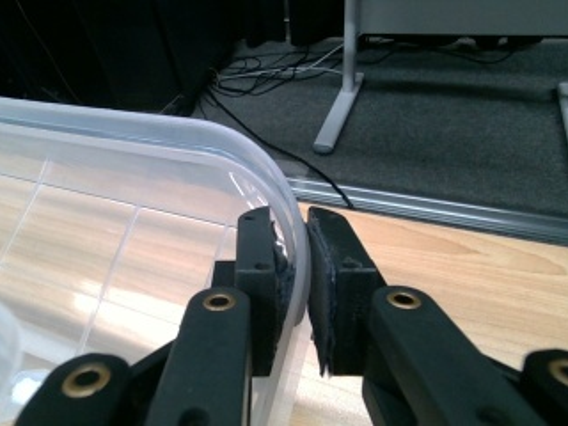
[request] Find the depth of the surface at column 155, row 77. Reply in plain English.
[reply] 1.4 metres or so.
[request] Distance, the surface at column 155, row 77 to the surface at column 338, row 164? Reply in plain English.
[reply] Just about 0.8 metres.
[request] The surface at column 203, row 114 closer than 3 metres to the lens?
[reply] Yes
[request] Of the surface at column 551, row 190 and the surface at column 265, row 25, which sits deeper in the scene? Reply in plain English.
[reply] My answer is the surface at column 265, row 25.
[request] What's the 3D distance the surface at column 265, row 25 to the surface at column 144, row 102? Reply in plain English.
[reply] I get 0.8 metres.
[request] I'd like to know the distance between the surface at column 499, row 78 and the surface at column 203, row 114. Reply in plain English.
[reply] Estimated: 1.2 metres.
